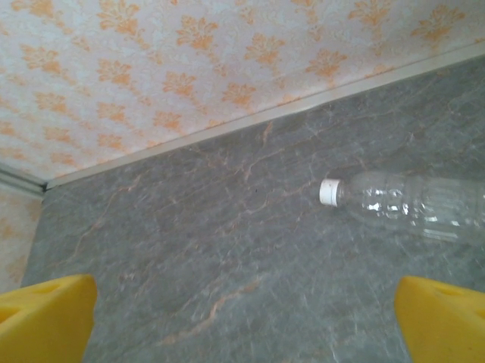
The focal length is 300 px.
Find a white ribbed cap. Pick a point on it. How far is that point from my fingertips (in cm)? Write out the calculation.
Where the fingertips would meet: at (246, 290), depth ≈ 9.3 cm
White ribbed cap: at (329, 187), depth ≈ 34.4 cm
Forward = object depth - fingertip depth = 34.4 - 9.3 = 25.1 cm
Right of the fingertips ≈ 9.7 cm
Down from the fingertips ≈ -2.6 cm
Total distance = √(forward² + right² + down²) = √(25.1² + 9.7² + (-2.6)²) = 27.0 cm
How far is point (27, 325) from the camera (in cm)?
6.5
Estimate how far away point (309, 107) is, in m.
0.46
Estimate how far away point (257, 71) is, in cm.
44.0
